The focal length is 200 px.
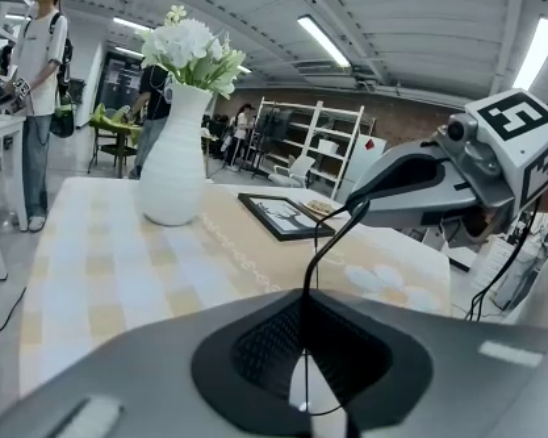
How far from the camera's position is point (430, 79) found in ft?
7.53

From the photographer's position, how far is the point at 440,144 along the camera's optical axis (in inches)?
5.62

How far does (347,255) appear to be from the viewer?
1.189 feet

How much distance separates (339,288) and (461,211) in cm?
18.6

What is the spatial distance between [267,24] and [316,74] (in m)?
1.52

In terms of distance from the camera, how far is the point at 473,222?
126 mm

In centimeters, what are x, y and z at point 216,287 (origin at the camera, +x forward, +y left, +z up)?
(21.6, 6.4, -7.6)

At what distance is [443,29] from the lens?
1.15m

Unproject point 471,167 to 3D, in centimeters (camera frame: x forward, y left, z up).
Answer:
(11.2, -16.1, 3.8)

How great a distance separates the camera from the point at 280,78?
4491mm

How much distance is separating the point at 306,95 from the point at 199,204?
5165 millimetres

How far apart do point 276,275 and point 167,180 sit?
196 mm

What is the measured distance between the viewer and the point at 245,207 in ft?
1.49

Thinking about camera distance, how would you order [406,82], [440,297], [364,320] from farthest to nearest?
[406,82]
[440,297]
[364,320]

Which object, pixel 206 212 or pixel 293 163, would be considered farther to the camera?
pixel 293 163

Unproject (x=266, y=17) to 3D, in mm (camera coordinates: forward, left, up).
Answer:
(2316, 255, 3308)

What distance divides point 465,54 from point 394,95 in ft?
5.26

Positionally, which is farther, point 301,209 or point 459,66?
point 459,66

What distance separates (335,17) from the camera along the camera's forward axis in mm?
1665

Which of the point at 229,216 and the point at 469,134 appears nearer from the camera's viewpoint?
the point at 469,134

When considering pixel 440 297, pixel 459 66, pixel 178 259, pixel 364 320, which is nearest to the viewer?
pixel 364 320

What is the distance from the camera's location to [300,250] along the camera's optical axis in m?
0.34

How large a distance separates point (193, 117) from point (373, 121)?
162.63 inches
